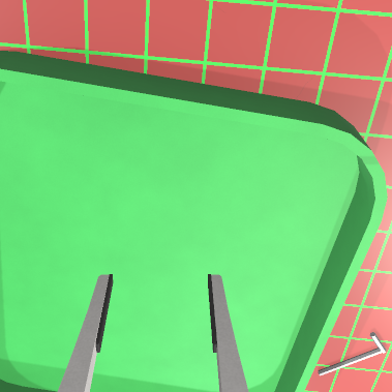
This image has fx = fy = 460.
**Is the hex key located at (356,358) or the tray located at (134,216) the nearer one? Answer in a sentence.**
Checking the hex key located at (356,358) against the tray located at (134,216), the one with less depth is the tray.

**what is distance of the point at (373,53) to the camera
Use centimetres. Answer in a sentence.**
The distance between the lens and the point at (373,53) is 27 cm.

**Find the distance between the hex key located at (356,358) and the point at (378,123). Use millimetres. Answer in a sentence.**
Going straight from the hex key located at (356,358) to the point at (378,123) covers 206 mm.

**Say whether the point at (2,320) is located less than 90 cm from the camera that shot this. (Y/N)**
Y

